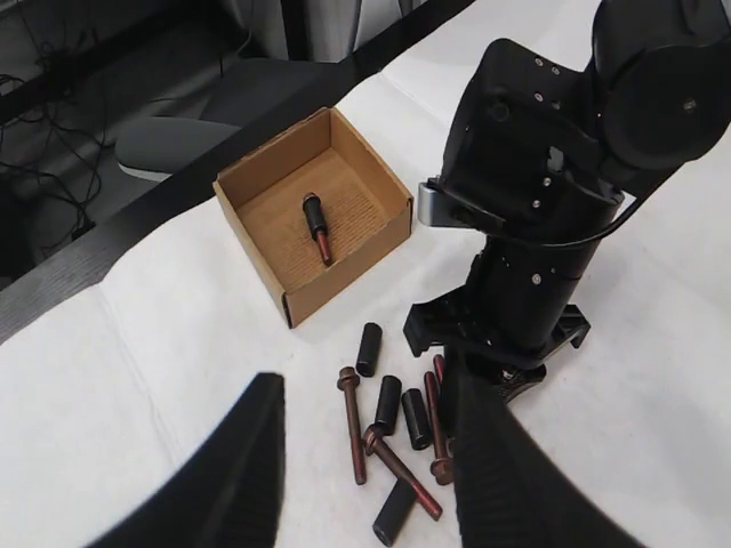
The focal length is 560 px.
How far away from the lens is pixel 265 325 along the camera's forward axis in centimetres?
45.7

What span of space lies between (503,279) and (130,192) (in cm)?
139.6

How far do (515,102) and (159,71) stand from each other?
6.067 feet

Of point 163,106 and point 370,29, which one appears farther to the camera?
point 163,106

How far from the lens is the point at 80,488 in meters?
0.389

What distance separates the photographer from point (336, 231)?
0.513 metres

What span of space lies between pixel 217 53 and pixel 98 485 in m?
1.740

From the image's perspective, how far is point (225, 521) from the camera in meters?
0.074

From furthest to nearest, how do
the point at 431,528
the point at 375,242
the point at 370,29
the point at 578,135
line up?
the point at 370,29 → the point at 375,242 → the point at 431,528 → the point at 578,135

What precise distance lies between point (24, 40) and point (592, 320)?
1.840m

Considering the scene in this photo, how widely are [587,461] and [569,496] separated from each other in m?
0.319

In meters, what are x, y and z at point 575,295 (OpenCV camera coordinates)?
(0.164, 0.035, 0.446)

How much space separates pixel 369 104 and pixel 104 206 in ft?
3.598

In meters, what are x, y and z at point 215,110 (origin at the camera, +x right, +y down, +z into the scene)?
(-0.274, -0.255, 1.030)

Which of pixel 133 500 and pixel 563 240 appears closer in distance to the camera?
pixel 563 240

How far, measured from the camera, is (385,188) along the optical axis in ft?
1.679

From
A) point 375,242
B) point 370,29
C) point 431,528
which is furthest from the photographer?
point 370,29

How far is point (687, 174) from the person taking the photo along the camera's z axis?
1.697 ft

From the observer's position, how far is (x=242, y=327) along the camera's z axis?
45.8cm

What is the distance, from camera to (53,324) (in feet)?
1.576

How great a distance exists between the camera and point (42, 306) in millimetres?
494

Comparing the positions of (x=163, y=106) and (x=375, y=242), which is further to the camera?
(x=163, y=106)

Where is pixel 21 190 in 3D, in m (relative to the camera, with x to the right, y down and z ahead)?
(-0.939, -0.165, 1.551)
